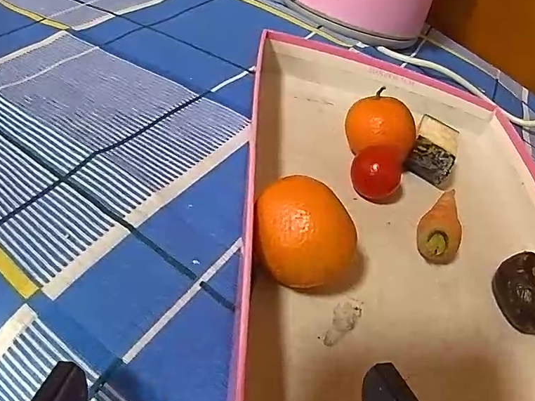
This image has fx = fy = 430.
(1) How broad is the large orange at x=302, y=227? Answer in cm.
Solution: 3.4
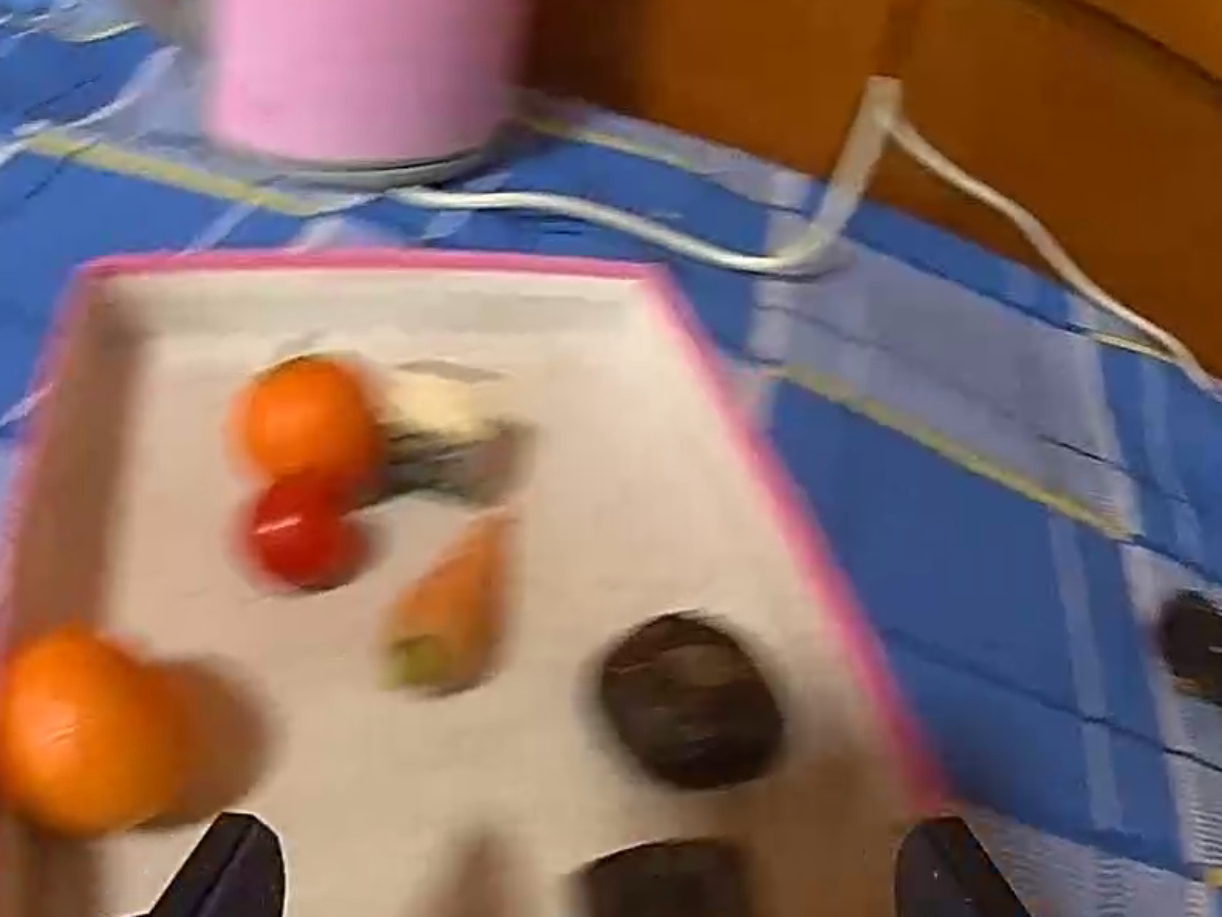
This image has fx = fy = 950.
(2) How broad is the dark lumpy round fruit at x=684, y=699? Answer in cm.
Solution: 3.5
